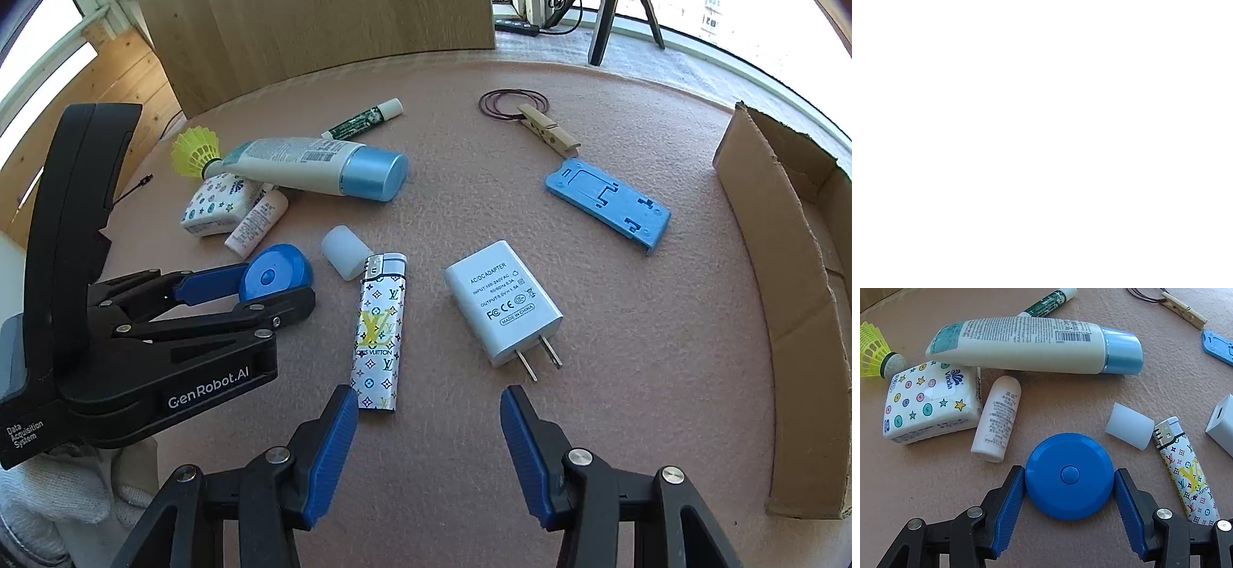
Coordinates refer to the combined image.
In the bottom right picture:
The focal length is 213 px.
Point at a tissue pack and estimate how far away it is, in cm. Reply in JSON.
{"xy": [930, 401], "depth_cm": 11.1}
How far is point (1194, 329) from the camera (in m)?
0.187
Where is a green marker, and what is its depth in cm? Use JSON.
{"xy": [1050, 300], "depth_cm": 17.2}
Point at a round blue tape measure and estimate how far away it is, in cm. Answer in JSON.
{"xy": [1069, 477], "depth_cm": 10.9}
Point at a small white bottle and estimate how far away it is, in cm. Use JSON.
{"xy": [998, 428], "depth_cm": 11.7}
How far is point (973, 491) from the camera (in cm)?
11.8
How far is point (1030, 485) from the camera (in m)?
0.108
